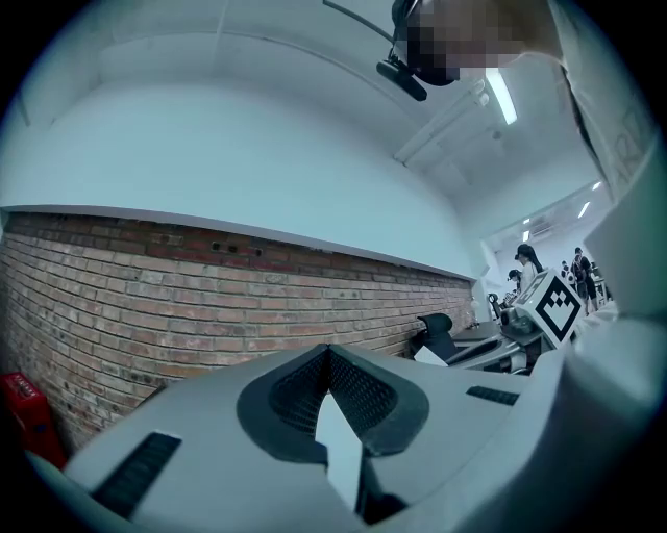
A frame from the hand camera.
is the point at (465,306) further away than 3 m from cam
No.

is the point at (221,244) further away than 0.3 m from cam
Yes.

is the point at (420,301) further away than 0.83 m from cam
Yes.

